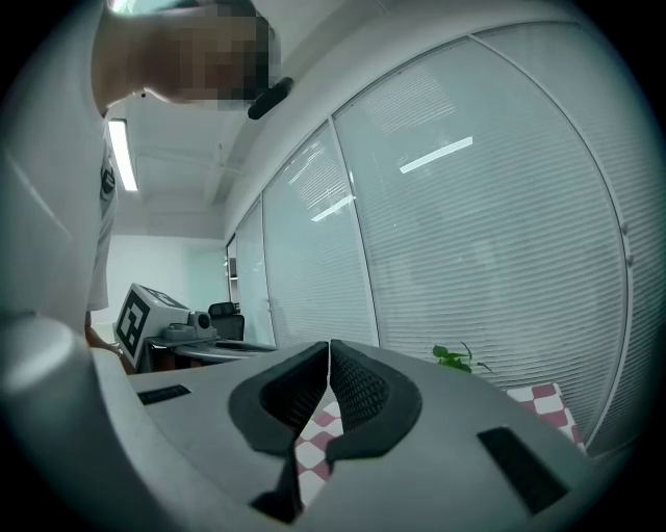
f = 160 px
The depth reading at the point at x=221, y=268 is 2.8 m.
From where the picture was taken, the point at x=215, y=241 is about 2.9 m away.
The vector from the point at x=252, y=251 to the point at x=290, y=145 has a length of 1.2 m.
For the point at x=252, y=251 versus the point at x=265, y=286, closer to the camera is the point at x=265, y=286.
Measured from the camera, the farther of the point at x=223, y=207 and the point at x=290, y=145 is the point at x=223, y=207.
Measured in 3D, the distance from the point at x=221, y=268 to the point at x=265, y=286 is 2.1 m.
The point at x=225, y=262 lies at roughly 2.9 m from the camera.
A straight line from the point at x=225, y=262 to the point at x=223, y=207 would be 1.3 m long.
